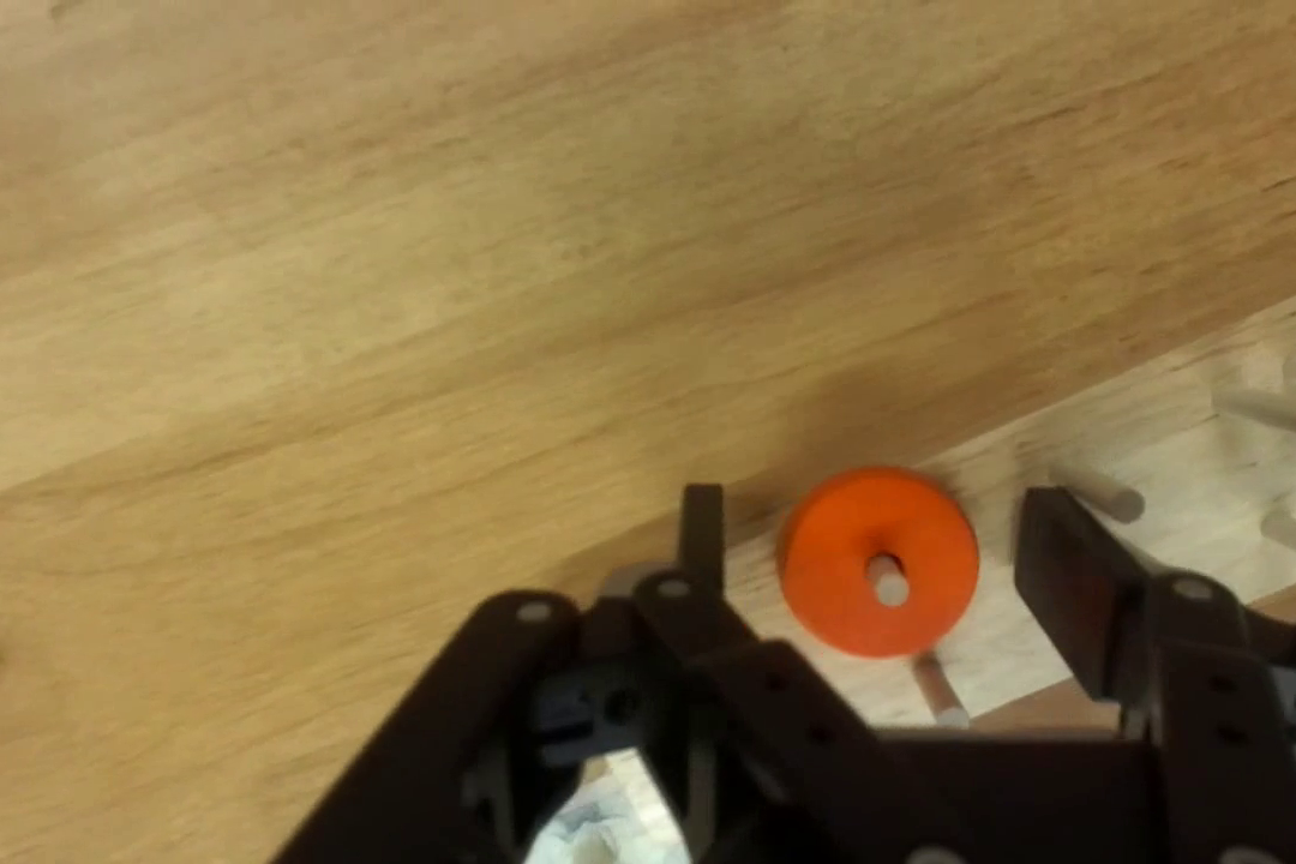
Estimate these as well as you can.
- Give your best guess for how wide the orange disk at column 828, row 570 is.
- roughly 36 millimeters
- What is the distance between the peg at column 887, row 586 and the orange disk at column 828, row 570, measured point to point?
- I get 12 millimeters.
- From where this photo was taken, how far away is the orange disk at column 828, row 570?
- Looks like 162 millimeters.
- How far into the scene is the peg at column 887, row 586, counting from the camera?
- The peg at column 887, row 586 sits about 154 millimeters away.
